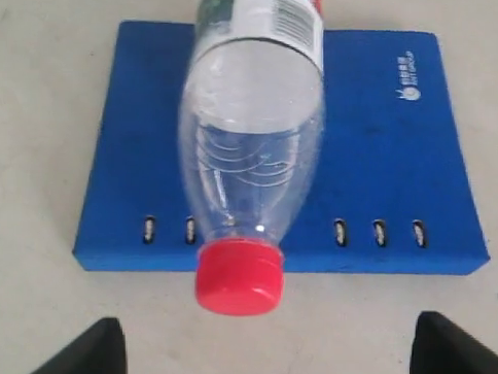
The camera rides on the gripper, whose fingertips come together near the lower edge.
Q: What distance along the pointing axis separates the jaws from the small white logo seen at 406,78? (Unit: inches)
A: 7.6
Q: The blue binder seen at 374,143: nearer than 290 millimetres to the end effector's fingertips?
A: yes
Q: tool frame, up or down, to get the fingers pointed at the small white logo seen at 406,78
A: up
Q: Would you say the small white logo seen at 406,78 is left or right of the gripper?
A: right
